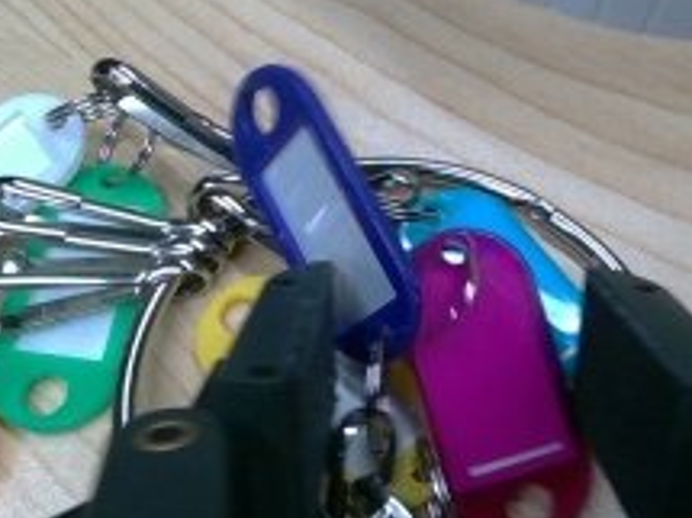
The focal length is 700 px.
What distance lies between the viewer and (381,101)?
0.455 feet

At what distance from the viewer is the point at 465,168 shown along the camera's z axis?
0.127 metres

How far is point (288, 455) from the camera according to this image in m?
0.068

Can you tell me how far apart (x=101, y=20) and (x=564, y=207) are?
0.103 m

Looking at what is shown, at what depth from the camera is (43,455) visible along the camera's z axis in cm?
10.9

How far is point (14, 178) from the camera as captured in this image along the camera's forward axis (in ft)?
0.386

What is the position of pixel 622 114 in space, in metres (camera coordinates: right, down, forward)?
(0.054, -0.028, 0.134)

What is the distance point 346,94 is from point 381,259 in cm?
5.9

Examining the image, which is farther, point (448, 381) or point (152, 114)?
point (152, 114)

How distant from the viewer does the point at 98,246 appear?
116mm

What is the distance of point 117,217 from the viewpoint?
119mm

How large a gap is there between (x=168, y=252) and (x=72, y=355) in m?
0.022

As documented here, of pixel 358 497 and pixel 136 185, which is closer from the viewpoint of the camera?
pixel 358 497

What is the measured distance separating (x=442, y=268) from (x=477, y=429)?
25mm

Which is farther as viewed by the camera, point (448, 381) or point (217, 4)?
point (217, 4)

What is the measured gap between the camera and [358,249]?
9.2 centimetres

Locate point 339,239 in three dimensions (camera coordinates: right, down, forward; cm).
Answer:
(-0.1, -0.2, 9.4)
